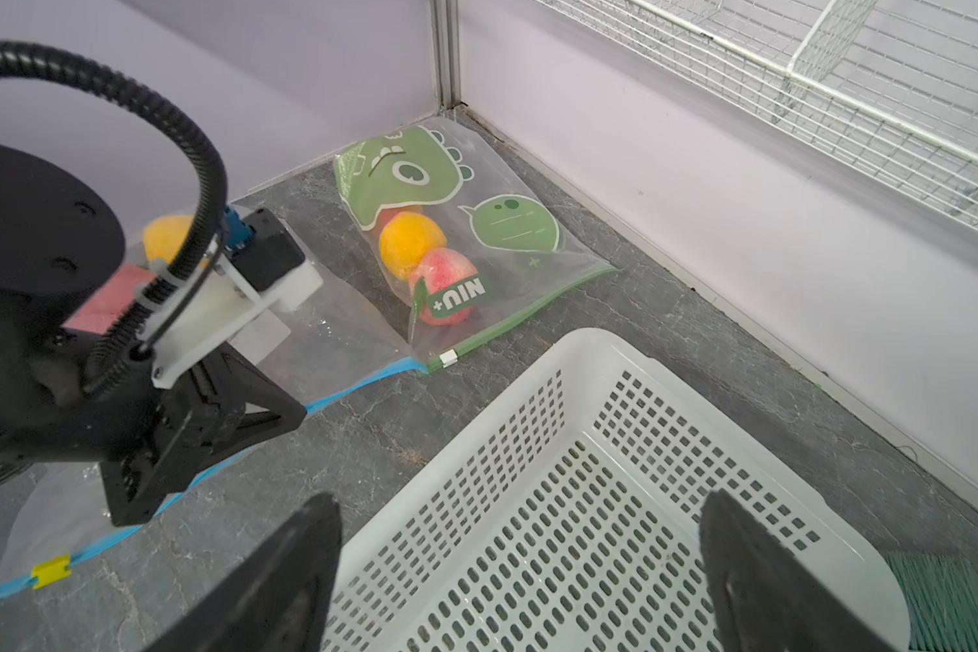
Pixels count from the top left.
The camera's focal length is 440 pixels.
Input: What is the Euclidean distance from the gripper fingertips to the white perforated basket @ 524,565? Measure in cm. Round it. Say it as you would aloud.
Output: Thirty centimetres
